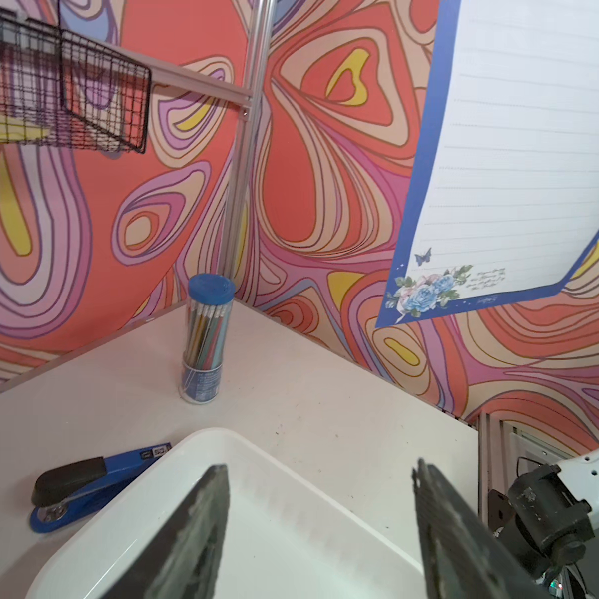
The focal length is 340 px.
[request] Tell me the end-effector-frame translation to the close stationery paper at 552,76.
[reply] 11.1 cm right, 10.3 cm up and 12.4 cm forward
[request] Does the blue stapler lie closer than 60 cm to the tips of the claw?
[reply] yes
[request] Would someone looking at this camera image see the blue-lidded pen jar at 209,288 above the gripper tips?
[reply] yes
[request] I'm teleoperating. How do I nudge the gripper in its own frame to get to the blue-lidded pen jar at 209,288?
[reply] 16.4 cm left, 13.0 cm down and 38.9 cm forward
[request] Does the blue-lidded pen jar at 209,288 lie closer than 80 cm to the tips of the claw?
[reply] yes
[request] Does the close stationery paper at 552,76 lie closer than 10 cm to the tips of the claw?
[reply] no
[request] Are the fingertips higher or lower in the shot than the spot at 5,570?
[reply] higher
